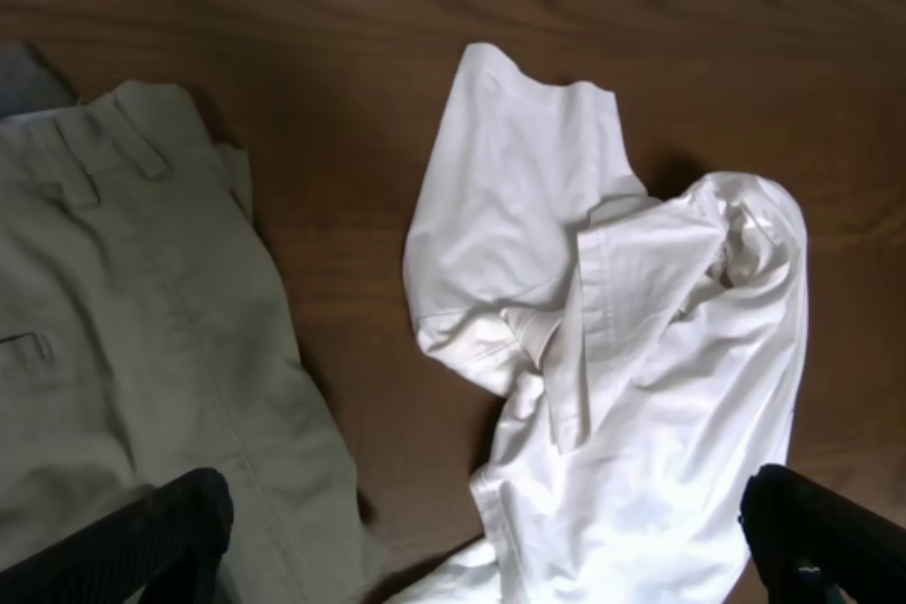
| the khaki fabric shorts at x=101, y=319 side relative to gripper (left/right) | left |
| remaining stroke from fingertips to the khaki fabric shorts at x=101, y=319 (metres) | 0.135 |
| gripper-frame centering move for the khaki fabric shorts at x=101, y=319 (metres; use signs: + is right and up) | [-0.167, -0.037] |
